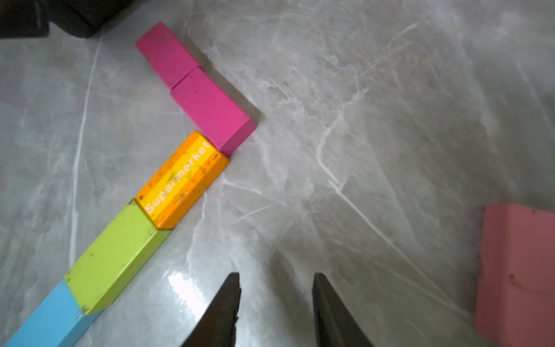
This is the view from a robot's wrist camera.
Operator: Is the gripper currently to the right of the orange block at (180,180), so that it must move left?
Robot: Yes.
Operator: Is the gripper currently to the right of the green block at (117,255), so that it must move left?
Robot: Yes.
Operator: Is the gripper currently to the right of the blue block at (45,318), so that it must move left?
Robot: Yes.
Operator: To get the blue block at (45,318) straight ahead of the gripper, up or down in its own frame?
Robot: You'd move down.
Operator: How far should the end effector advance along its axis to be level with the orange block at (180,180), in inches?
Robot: The orange block at (180,180): 1.8 inches.
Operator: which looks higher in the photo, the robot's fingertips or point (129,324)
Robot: The robot's fingertips are higher in the photo.
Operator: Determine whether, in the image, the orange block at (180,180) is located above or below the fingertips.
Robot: In the image, the orange block at (180,180) is above the fingertips.
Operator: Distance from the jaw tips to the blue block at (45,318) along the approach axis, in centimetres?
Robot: Around 0.5 centimetres forward.
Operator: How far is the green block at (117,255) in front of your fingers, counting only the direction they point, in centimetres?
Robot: Roughly 2.2 centimetres ahead of the tips.
